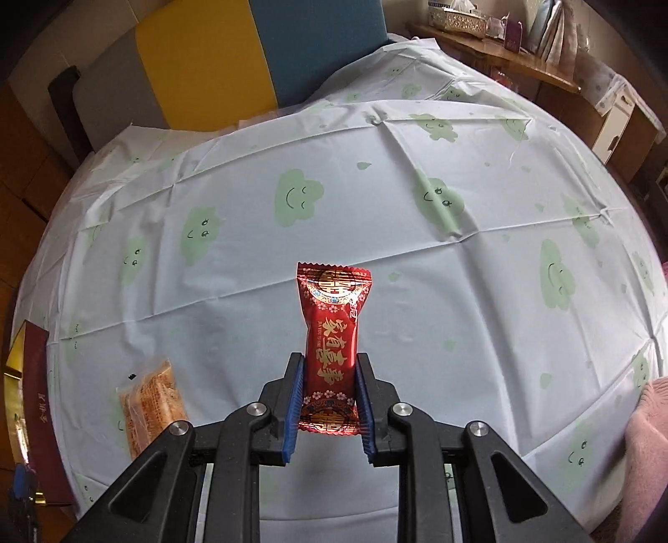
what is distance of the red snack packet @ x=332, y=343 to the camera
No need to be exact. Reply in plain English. Seen from the camera, the red snack packet @ x=332, y=343 lies at a depth of 11 centimeters.
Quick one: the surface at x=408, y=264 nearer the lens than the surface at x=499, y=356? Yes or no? No
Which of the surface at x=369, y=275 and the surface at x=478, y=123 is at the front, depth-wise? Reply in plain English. In this photo, of the surface at x=369, y=275 and the surface at x=478, y=123, the one closer to the camera is the surface at x=369, y=275.
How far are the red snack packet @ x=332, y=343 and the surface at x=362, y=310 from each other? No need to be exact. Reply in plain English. distance from the red snack packet @ x=332, y=343 to the surface at x=362, y=310 is roughly 6 centimeters
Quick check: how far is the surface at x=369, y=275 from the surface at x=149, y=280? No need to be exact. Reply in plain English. The surface at x=149, y=280 lies at a distance from the surface at x=369, y=275 of about 21 centimeters.
